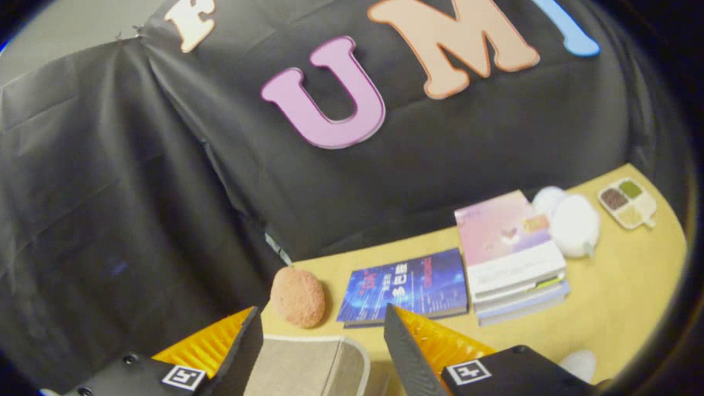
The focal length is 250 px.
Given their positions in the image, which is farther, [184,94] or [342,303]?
[184,94]

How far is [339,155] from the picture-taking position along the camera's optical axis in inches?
27.99

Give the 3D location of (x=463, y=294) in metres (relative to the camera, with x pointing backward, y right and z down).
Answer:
(-0.392, 0.203, 0.190)

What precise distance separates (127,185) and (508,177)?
1.084 meters

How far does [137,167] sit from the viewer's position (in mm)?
561

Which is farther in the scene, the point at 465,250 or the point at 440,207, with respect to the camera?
the point at 440,207

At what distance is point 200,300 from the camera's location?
0.581 metres

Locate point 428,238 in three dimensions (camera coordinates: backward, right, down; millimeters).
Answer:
(-630, 199, 116)

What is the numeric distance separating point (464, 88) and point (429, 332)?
62.1 centimetres

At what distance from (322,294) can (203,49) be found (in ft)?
3.020

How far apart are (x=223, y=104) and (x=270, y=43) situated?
0.275m

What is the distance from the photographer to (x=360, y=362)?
25.6 cm

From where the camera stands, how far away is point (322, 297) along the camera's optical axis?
53.8 centimetres

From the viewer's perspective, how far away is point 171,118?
2.252 feet

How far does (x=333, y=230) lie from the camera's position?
32.86 inches

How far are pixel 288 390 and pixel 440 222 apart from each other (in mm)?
649

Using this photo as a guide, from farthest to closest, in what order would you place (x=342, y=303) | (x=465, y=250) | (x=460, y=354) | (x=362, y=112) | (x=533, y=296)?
(x=362, y=112)
(x=342, y=303)
(x=465, y=250)
(x=533, y=296)
(x=460, y=354)

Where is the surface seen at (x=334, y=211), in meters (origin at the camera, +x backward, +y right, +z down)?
(-0.803, -0.055, 0.048)

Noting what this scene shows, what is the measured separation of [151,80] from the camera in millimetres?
634

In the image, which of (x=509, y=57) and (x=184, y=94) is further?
(x=184, y=94)

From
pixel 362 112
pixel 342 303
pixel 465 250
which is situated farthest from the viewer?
pixel 362 112

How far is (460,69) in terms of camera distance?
0.499 m

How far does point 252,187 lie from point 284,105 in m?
0.342
